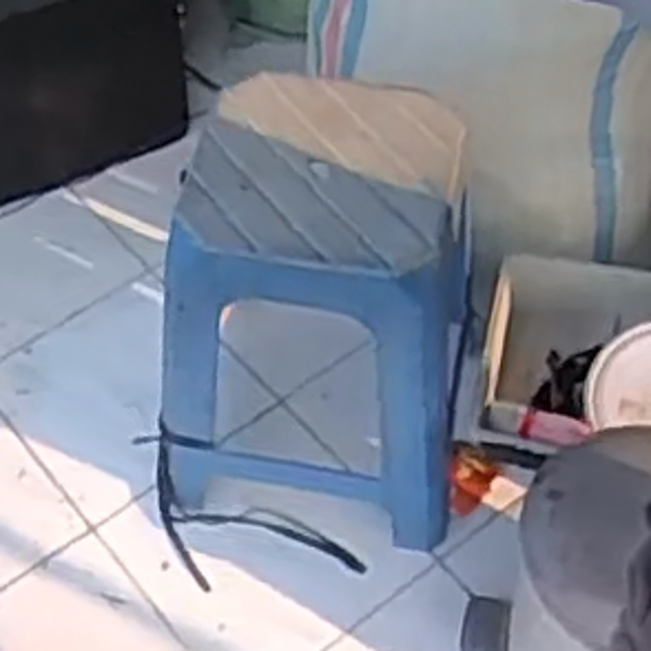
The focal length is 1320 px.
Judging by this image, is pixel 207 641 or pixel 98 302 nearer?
pixel 207 641

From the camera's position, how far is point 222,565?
1585 mm

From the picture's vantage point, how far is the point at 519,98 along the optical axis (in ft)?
5.496

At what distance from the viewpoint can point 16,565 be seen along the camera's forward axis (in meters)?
1.581

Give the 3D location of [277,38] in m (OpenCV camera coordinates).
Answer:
(-0.076, -0.464, 2.114)

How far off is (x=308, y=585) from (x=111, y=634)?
23.7 cm

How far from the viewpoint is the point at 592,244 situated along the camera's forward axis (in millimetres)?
1752

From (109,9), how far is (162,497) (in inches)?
27.33

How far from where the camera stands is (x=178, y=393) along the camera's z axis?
1.493 meters

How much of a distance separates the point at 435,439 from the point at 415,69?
0.484 meters

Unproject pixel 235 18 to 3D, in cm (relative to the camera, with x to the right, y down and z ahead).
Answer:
(-14.3, -49.0, 208.0)

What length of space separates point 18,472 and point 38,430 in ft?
0.200

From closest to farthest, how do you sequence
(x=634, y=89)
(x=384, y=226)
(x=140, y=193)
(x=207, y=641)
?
(x=384, y=226) < (x=207, y=641) < (x=634, y=89) < (x=140, y=193)

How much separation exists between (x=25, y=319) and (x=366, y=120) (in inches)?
25.71

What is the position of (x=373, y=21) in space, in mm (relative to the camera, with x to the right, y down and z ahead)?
(59, -379, 1631)

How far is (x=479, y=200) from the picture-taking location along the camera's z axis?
1712mm

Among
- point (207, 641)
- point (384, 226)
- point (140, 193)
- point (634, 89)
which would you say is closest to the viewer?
point (384, 226)

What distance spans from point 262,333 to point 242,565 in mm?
304

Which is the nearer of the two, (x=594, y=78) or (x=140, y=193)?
(x=594, y=78)

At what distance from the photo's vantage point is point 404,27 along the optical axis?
63.82 inches

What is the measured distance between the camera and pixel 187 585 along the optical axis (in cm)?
157.3

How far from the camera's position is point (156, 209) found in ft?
6.481
